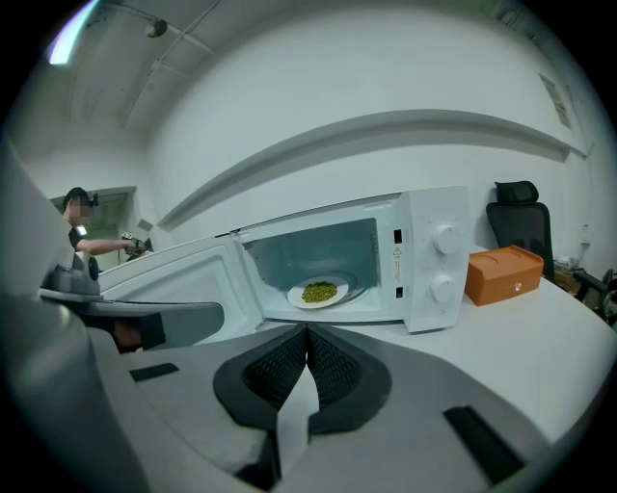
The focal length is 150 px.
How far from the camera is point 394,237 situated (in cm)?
21.1

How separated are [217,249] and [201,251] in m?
0.032

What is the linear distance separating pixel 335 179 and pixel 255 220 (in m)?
0.667

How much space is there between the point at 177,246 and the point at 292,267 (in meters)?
0.390

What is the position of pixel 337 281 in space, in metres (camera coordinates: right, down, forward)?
(0.079, 0.087, 0.387)

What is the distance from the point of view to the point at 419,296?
189 millimetres

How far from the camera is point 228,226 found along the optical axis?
3.920 ft

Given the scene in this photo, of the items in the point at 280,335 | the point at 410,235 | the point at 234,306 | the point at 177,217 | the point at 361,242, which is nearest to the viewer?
the point at 280,335

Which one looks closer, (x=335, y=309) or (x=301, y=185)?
(x=335, y=309)

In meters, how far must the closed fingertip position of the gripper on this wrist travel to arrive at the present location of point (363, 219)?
0.178

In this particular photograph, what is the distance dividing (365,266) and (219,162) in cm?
121.1

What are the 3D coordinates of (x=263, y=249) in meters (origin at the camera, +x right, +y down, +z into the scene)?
(-0.127, 0.000, 0.398)

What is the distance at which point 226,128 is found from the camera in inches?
32.03

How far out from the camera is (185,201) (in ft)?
3.901

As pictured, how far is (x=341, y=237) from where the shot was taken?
49.7cm

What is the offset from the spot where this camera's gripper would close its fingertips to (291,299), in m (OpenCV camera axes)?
(-0.034, 0.068, 0.230)

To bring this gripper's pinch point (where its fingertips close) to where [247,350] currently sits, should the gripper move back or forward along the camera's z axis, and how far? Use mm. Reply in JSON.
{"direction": "back", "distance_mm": 44}

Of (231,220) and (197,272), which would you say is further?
(231,220)

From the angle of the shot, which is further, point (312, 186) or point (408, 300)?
point (312, 186)

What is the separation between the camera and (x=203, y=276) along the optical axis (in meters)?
0.238

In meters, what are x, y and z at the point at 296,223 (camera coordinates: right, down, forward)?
(-0.022, -0.046, 0.255)

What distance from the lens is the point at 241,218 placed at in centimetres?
113.0

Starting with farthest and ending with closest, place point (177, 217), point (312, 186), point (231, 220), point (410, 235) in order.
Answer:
1. point (177, 217)
2. point (231, 220)
3. point (312, 186)
4. point (410, 235)

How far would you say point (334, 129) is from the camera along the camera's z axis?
27.19 inches

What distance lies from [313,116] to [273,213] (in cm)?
68.3

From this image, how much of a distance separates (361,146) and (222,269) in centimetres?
95.4

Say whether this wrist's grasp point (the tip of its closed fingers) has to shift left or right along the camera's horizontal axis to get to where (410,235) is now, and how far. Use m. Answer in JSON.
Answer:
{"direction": "right", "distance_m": 0.151}
